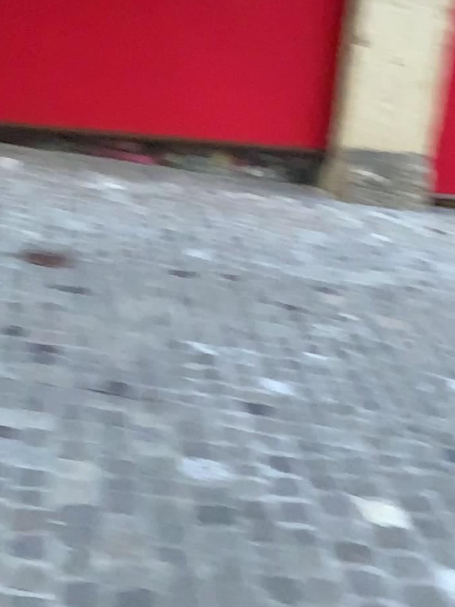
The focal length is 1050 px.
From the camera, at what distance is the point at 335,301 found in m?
4.21

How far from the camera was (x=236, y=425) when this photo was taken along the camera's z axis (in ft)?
9.91

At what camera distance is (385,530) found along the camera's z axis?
260 centimetres

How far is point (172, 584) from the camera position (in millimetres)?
2244

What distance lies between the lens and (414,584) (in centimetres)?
239

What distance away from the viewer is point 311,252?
4807 mm

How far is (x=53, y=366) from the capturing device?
10.5 ft

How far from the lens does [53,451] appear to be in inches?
106

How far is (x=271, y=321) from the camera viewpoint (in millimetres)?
3891
